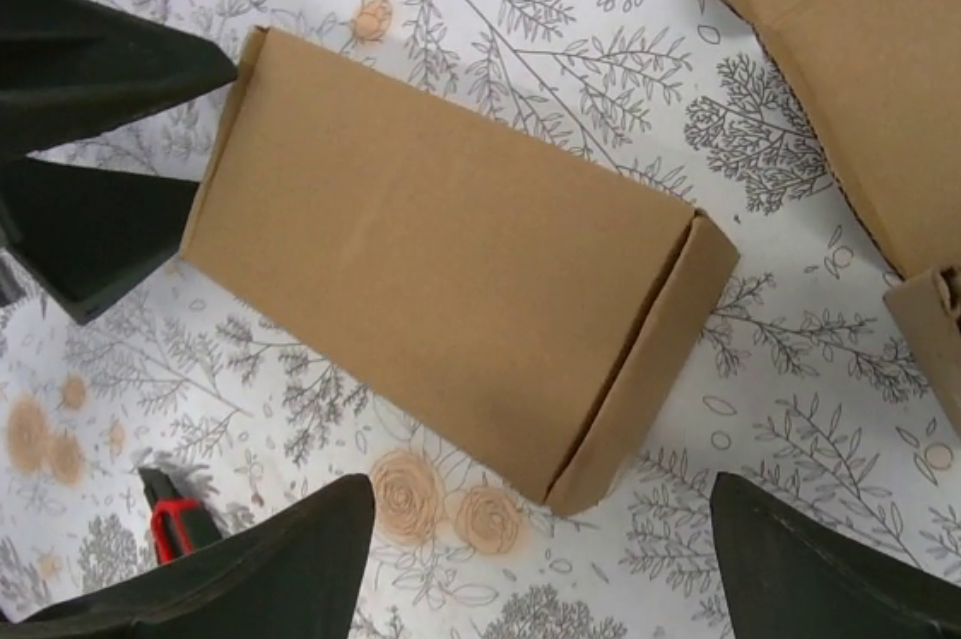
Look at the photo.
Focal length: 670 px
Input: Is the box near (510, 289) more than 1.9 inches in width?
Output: yes
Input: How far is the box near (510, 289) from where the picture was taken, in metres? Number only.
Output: 0.192
